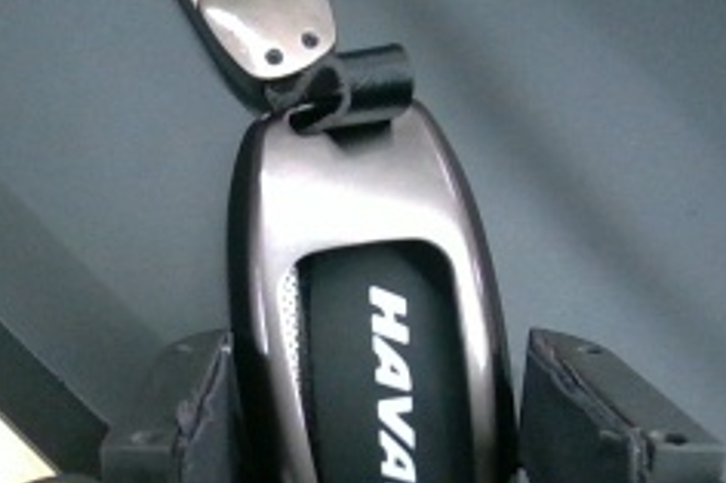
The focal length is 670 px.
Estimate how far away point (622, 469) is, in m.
0.067
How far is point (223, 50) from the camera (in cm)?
10.9
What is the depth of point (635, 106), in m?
0.121
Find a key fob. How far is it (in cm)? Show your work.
Location: (364, 299)
Endpoints: (245, 404), (504, 371)
Apparent span = sqrt((504 - 245)^2 + (404 - 371)^2) = 261 px
Physical span: about 3.5 cm
Distance = focal length * physical span / apparent span = 670 * 3.5 / 261 = 9.0 cm
